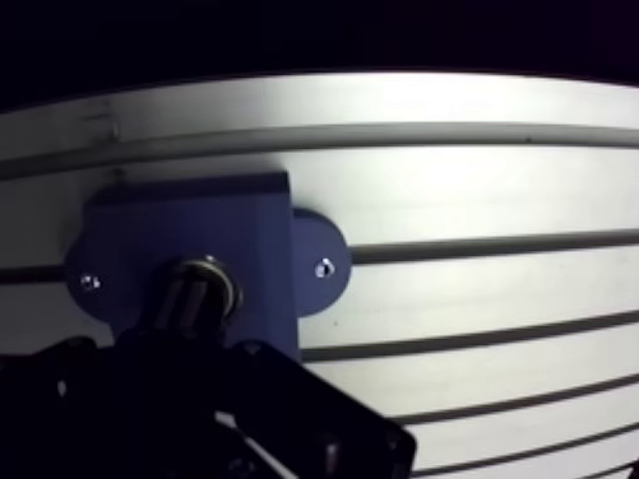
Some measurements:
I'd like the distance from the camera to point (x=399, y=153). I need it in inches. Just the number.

7.3

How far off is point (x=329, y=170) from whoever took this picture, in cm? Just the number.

18.5

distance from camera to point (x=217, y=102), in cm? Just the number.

17.0

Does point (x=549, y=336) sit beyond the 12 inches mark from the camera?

no

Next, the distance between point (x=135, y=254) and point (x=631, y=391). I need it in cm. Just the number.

30.2

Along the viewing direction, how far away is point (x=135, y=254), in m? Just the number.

0.170

